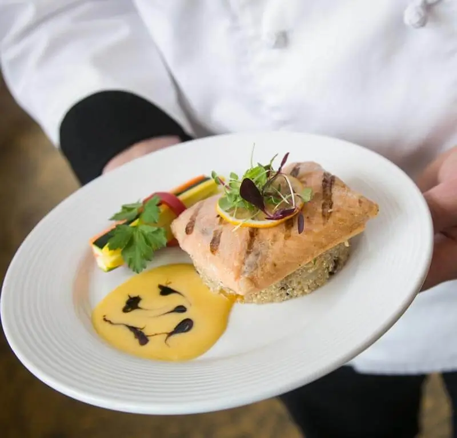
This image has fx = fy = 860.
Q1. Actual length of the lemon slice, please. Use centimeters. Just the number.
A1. 5.2

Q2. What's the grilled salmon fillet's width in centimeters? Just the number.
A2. 8.0

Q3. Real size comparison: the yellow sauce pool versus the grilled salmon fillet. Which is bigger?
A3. grilled salmon fillet

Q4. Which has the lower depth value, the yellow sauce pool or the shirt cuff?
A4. yellow sauce pool

